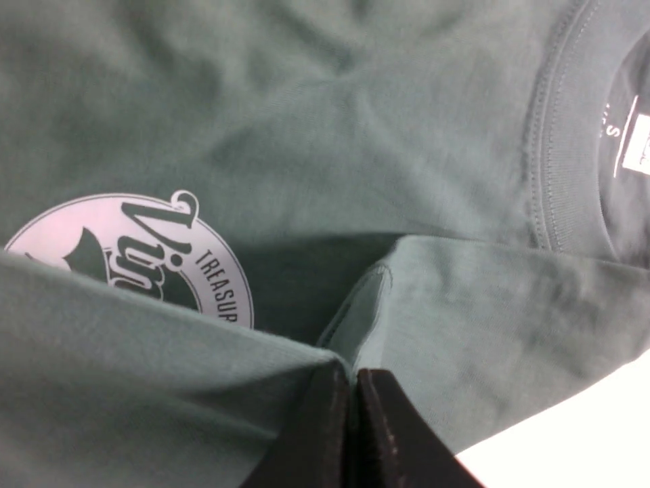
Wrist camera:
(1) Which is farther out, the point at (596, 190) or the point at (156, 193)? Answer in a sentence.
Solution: Of the two, the point at (596, 190) and the point at (156, 193), the farther is the point at (596, 190).
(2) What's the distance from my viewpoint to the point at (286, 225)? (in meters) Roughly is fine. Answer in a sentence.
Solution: The point at (286, 225) sits 0.20 metres from the camera.
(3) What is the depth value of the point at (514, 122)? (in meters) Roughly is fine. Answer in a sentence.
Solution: From the viewpoint of this photo, the point at (514, 122) is 0.21 metres away.
